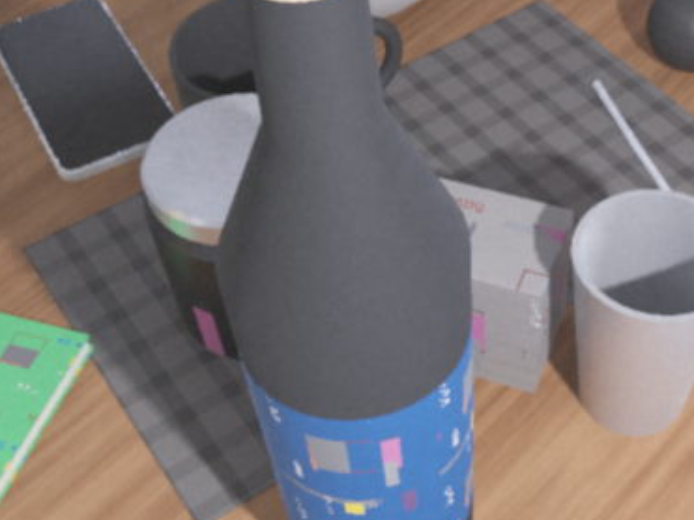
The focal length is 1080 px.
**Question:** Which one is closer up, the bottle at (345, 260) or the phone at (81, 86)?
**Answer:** The bottle.

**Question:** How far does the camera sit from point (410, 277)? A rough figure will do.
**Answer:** 29 centimeters.

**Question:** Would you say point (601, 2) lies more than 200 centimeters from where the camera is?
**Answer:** No.

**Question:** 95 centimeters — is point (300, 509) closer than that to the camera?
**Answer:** Yes.

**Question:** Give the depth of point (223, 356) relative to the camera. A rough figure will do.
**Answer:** 53 centimeters.

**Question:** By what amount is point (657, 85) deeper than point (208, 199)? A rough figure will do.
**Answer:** 17 centimeters.

